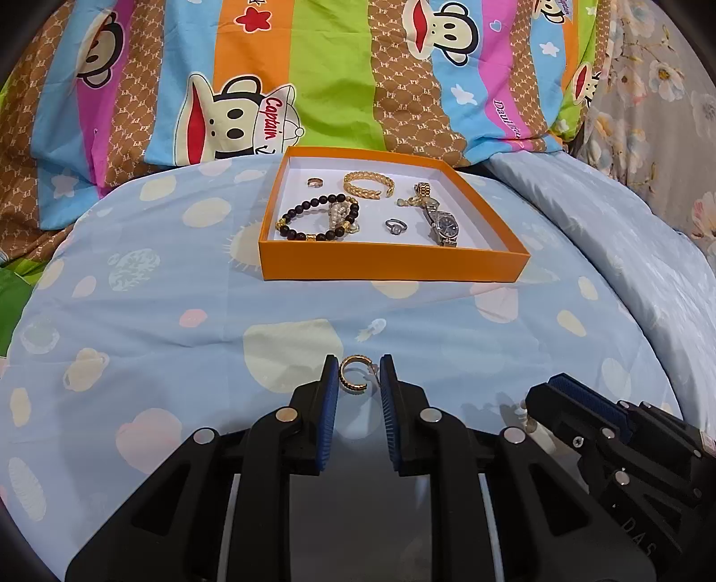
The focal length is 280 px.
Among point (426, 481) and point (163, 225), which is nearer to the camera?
point (426, 481)

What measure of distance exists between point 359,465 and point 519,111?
76.6 cm

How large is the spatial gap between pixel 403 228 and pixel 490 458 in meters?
0.206

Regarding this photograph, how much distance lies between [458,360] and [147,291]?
21.6cm

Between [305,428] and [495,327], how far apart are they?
0.150 m

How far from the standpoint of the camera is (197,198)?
245 mm

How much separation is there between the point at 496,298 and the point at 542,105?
0.725 meters

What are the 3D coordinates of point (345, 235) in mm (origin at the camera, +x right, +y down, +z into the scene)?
(-10, -46, 227)

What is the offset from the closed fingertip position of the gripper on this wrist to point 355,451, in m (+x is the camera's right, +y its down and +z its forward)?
(-0.001, 0.040, -0.017)

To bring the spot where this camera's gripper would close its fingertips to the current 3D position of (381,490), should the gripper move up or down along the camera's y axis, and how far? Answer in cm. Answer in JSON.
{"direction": "down", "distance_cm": 5.5}

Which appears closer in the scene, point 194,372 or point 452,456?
point 452,456

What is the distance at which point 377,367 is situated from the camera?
0.468 feet

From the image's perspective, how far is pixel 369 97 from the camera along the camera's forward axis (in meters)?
0.391

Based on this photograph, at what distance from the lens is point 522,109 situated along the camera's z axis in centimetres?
49.6

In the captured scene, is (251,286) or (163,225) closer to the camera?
(251,286)

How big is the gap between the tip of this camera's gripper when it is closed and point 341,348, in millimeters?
22

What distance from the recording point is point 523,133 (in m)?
0.477

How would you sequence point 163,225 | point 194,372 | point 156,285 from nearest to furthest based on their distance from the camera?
point 194,372
point 156,285
point 163,225

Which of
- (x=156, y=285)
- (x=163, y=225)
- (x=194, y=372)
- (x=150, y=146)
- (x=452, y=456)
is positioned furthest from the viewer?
(x=150, y=146)

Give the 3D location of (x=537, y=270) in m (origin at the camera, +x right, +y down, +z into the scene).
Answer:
(0.180, -0.020, 0.234)

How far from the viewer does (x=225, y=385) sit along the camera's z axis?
0.126 meters

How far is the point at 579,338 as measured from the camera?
6.94 inches

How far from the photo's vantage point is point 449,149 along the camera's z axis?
399 millimetres

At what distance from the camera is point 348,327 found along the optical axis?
16.1 centimetres

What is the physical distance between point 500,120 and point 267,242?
60.3 centimetres

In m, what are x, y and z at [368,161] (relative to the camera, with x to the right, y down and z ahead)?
(0.014, -0.163, 0.323)

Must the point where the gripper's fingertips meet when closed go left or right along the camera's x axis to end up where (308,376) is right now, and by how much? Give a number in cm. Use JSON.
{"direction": "left", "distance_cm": 2.5}
